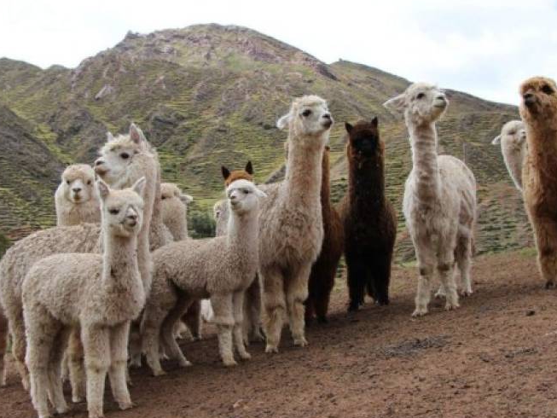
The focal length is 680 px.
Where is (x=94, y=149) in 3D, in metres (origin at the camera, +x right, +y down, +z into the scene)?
(-20.08, -6.46, 73.32)

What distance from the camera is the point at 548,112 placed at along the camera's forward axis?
334 inches

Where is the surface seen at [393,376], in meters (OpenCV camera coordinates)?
(1.01, 1.48, 5.98)

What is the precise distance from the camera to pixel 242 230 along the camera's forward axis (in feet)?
25.4

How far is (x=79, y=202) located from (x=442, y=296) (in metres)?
5.55

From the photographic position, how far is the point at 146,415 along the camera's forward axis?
6243 mm

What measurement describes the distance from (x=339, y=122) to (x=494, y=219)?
165ft

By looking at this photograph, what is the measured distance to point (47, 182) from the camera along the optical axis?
56.6 meters

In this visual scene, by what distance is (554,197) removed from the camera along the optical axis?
28.2 ft

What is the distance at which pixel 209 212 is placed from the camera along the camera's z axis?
37.2 m

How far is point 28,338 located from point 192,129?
72166 mm

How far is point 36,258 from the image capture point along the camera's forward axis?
7858mm

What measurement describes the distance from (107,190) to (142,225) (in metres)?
0.86

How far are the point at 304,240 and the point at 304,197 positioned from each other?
55cm

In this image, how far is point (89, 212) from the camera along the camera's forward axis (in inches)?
358

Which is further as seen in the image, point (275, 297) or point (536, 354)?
point (275, 297)

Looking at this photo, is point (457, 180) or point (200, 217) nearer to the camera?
point (457, 180)

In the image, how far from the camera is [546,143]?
857cm

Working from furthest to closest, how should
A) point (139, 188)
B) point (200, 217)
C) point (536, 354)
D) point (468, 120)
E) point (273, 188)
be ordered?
1. point (468, 120)
2. point (200, 217)
3. point (273, 188)
4. point (139, 188)
5. point (536, 354)

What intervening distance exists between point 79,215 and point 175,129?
71.1m

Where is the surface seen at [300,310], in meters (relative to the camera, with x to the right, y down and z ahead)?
(0.27, 1.27, 8.39)

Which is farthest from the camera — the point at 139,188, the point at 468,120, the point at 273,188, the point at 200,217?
the point at 468,120

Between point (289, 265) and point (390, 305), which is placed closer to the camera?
point (289, 265)
